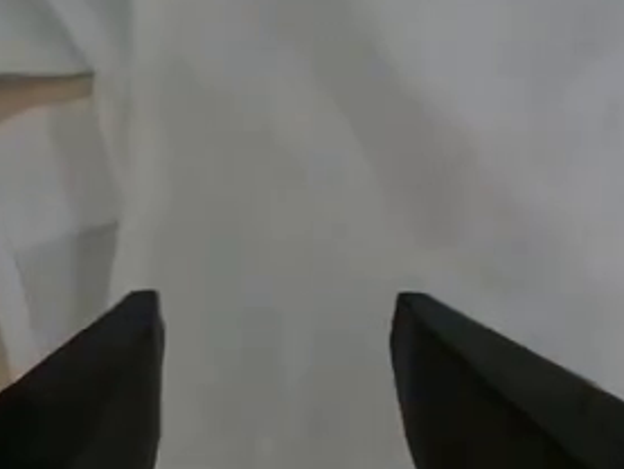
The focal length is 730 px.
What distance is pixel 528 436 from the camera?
73 mm

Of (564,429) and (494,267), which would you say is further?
(494,267)

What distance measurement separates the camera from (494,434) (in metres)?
0.079

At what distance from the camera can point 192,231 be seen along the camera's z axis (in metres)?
0.168

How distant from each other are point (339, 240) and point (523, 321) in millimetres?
47

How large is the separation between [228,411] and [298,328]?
0.97 inches

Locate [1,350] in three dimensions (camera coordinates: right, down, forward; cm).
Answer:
(-7.1, 2.7, 16.0)

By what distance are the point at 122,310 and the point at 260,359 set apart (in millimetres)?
76

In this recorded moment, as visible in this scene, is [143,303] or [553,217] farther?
[553,217]

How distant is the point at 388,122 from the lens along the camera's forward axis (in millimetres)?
177

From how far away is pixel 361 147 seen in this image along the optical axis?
0.576ft

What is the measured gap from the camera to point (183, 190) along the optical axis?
168 millimetres

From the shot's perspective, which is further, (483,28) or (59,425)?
(483,28)

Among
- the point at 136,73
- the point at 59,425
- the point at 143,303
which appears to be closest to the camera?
the point at 59,425

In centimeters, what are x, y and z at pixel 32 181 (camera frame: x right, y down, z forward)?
(-6.5, -1.2, 16.3)

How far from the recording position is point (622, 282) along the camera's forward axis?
0.183 meters

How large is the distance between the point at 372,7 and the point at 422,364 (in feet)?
0.354

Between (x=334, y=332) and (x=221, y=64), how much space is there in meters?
0.068

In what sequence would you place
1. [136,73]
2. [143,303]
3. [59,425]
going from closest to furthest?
[59,425], [143,303], [136,73]

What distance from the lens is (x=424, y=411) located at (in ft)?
0.317

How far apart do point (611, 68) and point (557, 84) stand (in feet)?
0.046

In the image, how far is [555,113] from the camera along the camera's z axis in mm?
183

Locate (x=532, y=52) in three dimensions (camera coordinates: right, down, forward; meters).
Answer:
(0.053, -0.044, 0.183)
